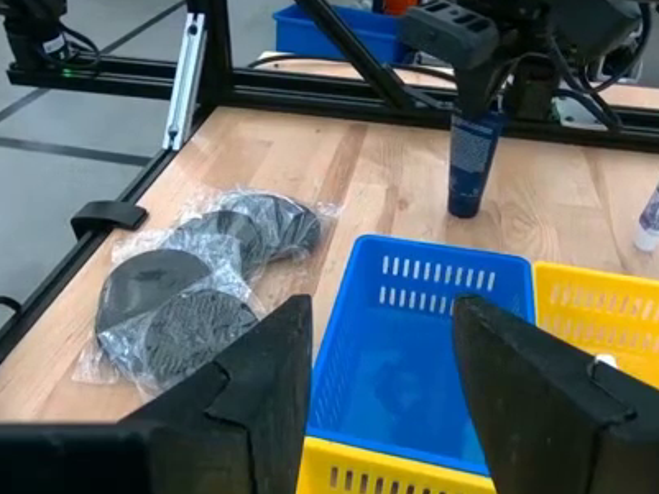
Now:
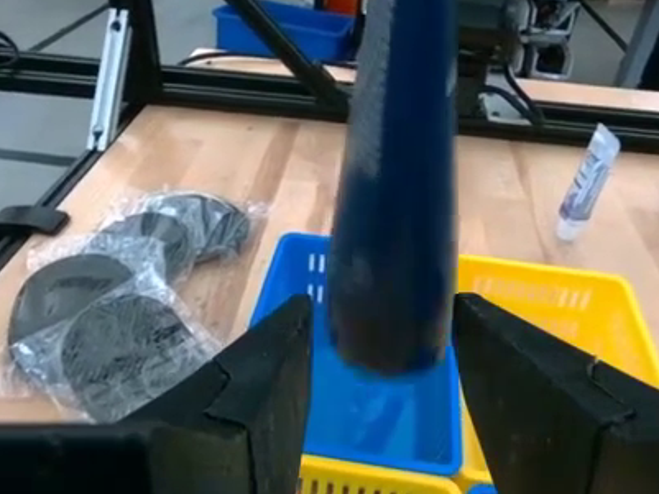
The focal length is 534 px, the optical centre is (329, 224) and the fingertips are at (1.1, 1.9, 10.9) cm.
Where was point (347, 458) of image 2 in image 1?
[414, 457]
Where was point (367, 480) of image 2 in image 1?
[433, 480]
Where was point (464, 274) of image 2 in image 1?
[539, 281]
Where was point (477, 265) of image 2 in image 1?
[552, 272]
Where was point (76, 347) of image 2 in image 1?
[158, 338]
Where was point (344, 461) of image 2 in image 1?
[410, 461]
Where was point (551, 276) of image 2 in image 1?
[632, 287]
